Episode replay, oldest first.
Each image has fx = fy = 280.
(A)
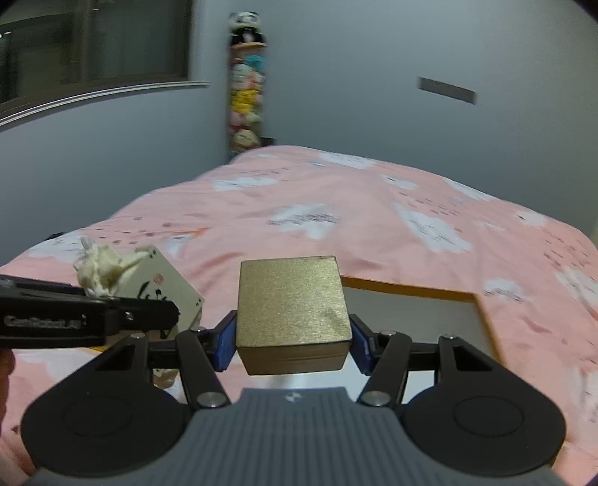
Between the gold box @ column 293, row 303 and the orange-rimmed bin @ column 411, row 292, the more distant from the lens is the orange-rimmed bin.
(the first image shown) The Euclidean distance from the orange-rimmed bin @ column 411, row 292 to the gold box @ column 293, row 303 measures 25.5 cm.
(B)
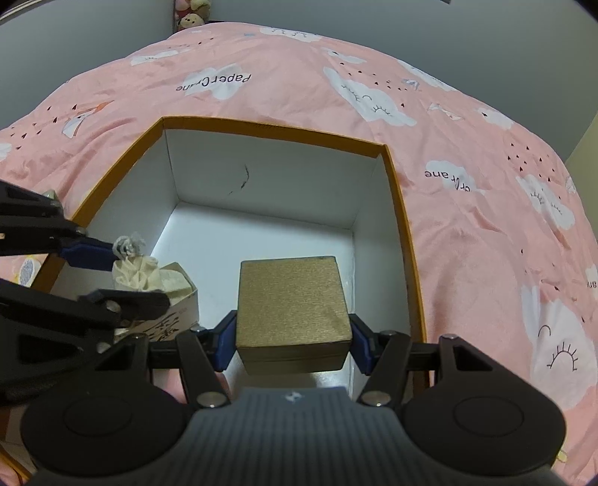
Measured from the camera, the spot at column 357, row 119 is 48.8 cm away.
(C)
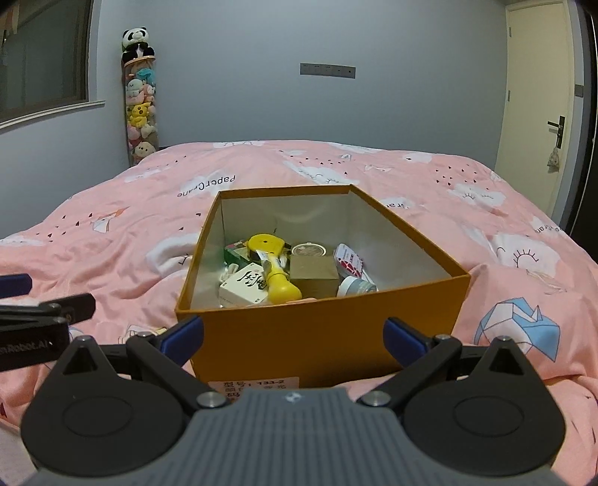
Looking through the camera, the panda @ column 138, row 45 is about 154.3 cm away.
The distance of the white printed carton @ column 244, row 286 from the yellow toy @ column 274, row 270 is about 4.3 cm.
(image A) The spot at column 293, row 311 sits 12.7 cm from the camera.
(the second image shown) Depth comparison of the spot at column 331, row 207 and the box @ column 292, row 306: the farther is the spot at column 331, row 207.
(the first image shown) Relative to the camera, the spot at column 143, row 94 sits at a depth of 130.4 cm.
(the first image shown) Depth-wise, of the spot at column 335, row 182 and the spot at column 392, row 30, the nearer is the spot at column 335, row 182.
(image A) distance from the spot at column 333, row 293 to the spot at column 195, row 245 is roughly 50.4 cm
